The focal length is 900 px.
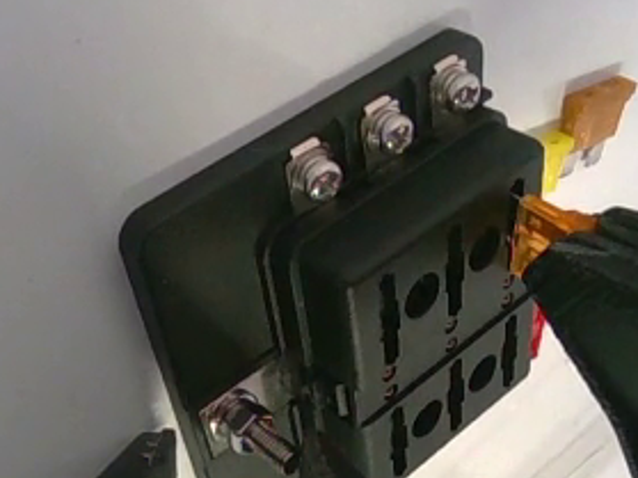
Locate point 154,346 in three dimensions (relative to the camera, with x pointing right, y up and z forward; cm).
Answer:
(-2.5, -1.7, 13.5)

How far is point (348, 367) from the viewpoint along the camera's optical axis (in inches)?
5.56

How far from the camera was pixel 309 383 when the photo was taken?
5.92 inches

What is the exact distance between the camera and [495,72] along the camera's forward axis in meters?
0.169

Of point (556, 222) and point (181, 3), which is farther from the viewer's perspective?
point (556, 222)

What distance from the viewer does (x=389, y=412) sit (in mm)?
153

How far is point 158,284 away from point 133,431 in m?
0.032

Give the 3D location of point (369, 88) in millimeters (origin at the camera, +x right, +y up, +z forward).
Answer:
(7, 23, 141)

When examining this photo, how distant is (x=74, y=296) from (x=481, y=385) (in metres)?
0.084

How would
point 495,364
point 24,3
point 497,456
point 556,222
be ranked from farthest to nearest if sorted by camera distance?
1. point 497,456
2. point 495,364
3. point 556,222
4. point 24,3

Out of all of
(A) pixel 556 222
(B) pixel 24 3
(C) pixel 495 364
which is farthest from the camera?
(C) pixel 495 364

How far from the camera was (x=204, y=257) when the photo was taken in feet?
0.429

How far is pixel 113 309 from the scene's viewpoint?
0.131 m

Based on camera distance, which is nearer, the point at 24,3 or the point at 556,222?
the point at 24,3

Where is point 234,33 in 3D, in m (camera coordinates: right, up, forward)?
(-0.012, 0.028, 0.125)

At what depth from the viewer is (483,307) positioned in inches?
6.29

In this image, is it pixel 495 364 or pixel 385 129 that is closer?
pixel 385 129

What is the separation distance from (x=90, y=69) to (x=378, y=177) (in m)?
0.051

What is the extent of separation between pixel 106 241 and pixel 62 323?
0.53 inches

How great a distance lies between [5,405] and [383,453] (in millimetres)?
67

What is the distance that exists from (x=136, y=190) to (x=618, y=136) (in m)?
0.128

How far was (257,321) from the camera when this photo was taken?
5.70 inches

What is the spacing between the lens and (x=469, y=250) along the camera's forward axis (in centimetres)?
14.8
